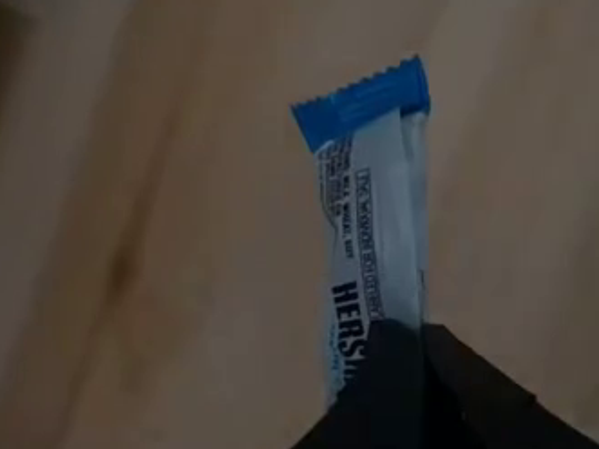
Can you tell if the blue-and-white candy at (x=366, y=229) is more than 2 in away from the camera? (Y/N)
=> Y
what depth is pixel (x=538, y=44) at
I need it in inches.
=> 7.7 in
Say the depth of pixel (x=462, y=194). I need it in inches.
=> 7.9 in
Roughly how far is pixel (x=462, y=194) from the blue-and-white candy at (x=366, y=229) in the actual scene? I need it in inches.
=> 4.2 in
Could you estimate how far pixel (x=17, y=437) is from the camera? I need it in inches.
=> 7.9 in
